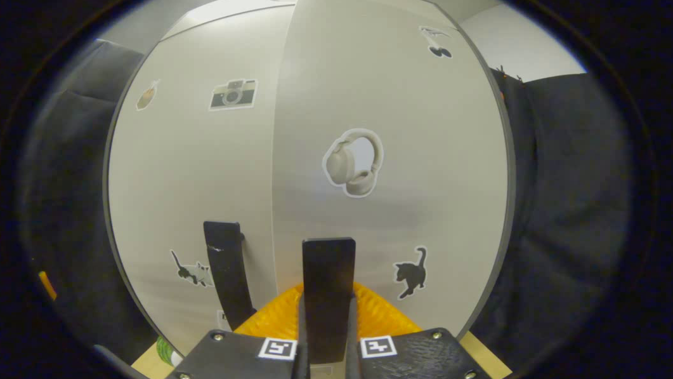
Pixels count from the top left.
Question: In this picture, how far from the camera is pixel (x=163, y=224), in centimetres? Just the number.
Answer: 13.1

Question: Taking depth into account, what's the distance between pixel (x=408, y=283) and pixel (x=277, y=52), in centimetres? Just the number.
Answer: 26.1

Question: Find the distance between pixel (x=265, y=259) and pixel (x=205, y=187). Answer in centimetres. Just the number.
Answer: 8.2

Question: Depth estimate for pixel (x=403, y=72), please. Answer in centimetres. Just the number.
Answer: 14.2

